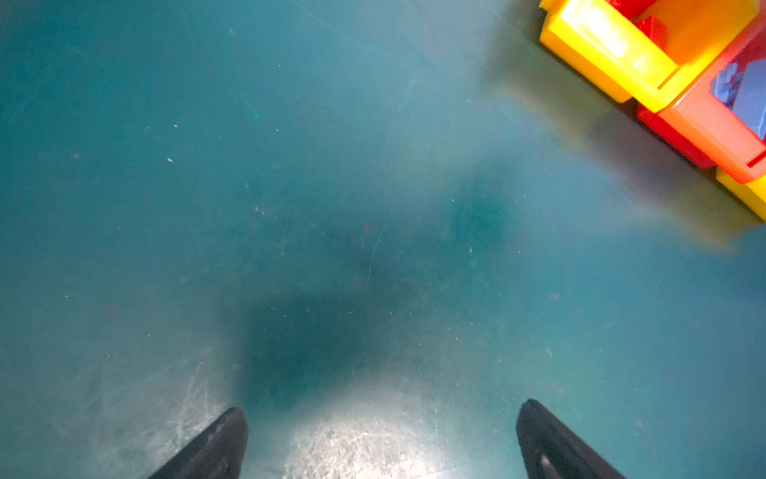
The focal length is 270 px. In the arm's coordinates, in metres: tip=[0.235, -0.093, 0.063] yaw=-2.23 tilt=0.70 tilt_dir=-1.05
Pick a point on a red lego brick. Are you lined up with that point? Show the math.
Red lego brick: at (652, 22)
Going straight down, the gripper lands at: (344, 376)
Error right in the picture ~ 0.256 m
Error up in the picture ~ 0.258 m
Picture right, in the arm's axes = (cos(yaw), sin(yaw)) = (cos(-2.23), sin(-2.23)) = (-0.612, -0.790)
Picture up, in the arm's axes = (-sin(yaw), cos(yaw)) = (0.790, -0.612)
Move = error right * picture right + error up * picture up = 0.256 * (-0.612, -0.790) + 0.258 * (0.790, -0.612) = (0.047, -0.360) m
New position = tip + move = (0.235, -0.093) + (0.047, -0.360) = (0.282, -0.453) m
Distance to move = sqrt(0.047**2 + (-0.360)**2) = 0.363 m
Lined up (within 0.02 m)? 0.363 >= 0.02, so no
